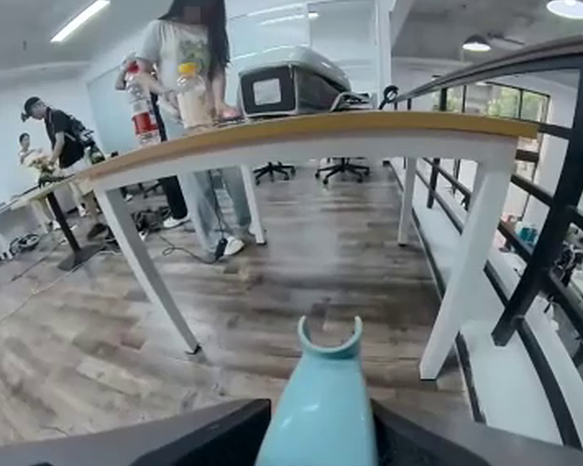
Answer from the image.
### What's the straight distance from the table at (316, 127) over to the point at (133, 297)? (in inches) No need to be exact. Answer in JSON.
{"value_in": 57}

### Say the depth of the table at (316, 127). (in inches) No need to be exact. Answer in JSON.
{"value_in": 15}

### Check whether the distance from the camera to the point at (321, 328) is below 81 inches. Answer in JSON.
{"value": true}

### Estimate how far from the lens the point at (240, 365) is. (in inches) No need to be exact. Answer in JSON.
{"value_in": 33}

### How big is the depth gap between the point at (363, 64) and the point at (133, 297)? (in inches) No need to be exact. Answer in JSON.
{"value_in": 104}

